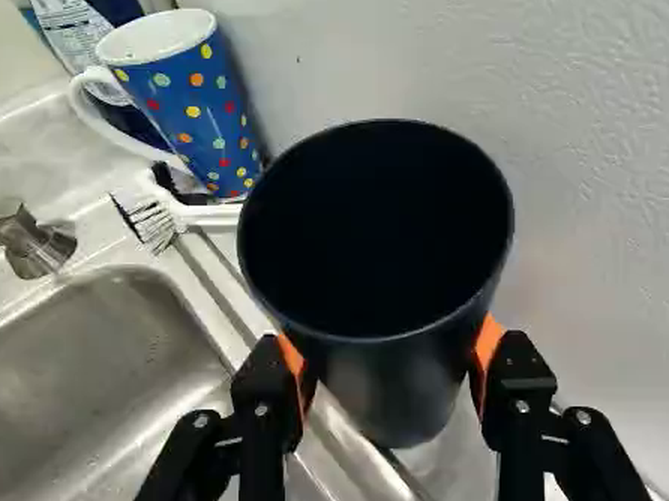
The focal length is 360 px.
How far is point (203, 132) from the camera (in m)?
0.30
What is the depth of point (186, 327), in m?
0.36
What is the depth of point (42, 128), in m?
0.34
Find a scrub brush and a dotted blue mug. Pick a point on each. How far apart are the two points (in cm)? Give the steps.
Scrub brush: at (150, 209), depth: about 29.7 cm
Dotted blue mug: at (167, 62), depth: about 24.7 cm
Difference across the image: about 10.6 cm
Depth difference = 29.7 - 24.7 = 5.0 cm
Total distance = sqrt(difference across the image^2 + depth difference^2) = sqrt(10.6^2 + 5.0^2) = 11.7 cm
